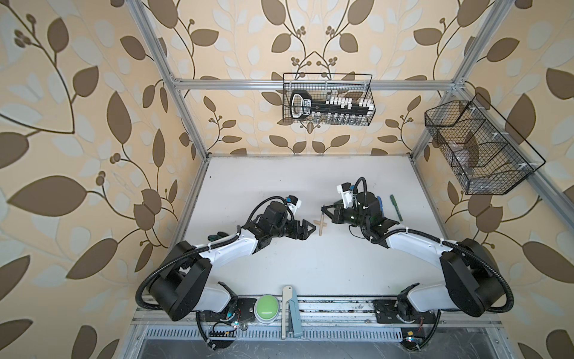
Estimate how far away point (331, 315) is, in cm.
74.1
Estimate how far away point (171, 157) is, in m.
0.969
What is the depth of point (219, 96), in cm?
99.6
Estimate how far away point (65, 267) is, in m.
0.528
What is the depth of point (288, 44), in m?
0.830
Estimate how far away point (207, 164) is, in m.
1.202
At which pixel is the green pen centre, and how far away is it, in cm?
(392, 197), 104.6 cm
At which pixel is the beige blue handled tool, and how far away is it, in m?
(289, 296), 0.746 m
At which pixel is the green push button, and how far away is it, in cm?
(266, 307), 73.8 cm
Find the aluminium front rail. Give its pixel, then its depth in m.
(318, 310), 0.763 m
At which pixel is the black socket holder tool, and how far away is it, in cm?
(301, 105), 84.8 cm
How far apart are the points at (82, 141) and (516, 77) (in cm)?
125.9
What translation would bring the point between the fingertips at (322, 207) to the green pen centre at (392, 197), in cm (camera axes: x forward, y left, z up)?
19.4, -35.5, 2.2
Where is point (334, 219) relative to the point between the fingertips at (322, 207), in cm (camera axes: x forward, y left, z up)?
-9.6, -2.9, -2.8
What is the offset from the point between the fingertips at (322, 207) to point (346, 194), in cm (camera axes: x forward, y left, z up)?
-6.3, -7.7, 5.5
